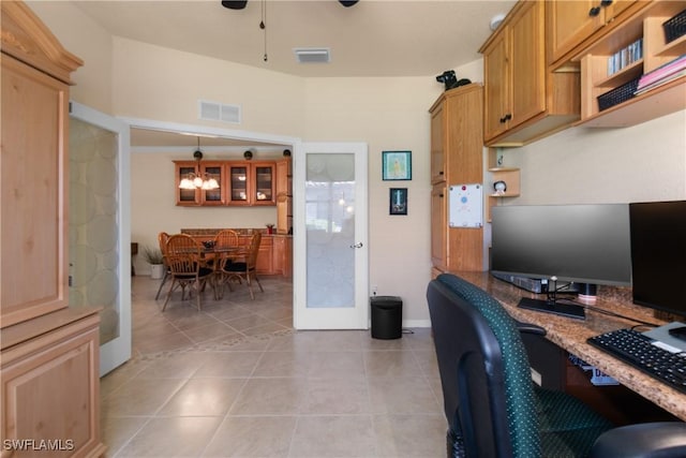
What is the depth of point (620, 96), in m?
1.366
